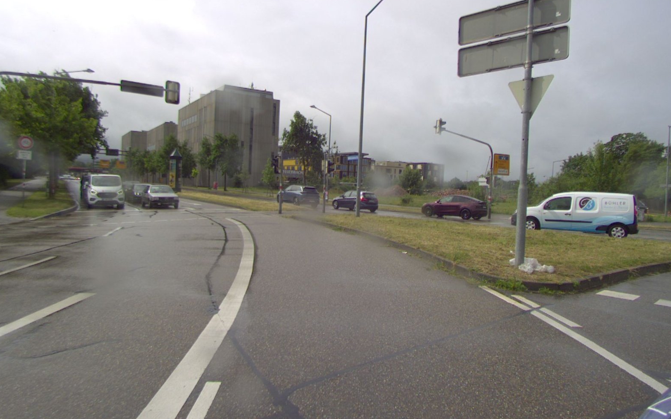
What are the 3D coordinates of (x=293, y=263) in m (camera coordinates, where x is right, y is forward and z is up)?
(-0.84, 8.43, -1.03)

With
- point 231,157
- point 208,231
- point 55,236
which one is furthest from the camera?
point 231,157

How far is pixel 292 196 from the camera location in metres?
33.4

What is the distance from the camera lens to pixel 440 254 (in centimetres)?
903

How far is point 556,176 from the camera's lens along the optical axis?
36480 mm

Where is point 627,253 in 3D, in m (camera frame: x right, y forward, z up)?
(6.76, 10.14, -0.97)

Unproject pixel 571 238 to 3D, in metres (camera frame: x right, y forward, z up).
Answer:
(7.32, 13.48, -0.85)

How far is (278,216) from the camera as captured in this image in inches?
834

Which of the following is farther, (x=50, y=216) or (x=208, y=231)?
(x=50, y=216)

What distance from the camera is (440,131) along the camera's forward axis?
26.9 m

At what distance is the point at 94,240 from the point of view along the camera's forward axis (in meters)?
11.2

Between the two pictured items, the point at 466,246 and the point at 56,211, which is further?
the point at 56,211

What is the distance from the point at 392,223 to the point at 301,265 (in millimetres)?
8474

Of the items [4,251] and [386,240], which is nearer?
[4,251]

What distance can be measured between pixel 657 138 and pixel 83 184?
91952 mm

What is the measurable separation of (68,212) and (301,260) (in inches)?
725

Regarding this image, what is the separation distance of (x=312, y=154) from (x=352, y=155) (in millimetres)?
29022

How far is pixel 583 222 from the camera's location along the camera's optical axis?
17.5m

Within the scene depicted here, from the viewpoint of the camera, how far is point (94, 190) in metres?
24.3

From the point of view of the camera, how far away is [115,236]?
11.9m

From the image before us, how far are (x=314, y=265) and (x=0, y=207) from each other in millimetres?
20017

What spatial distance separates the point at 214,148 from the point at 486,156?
181 feet

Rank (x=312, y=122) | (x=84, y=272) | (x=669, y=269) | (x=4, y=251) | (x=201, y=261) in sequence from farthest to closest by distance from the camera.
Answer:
(x=312, y=122) → (x=669, y=269) → (x=4, y=251) → (x=201, y=261) → (x=84, y=272)
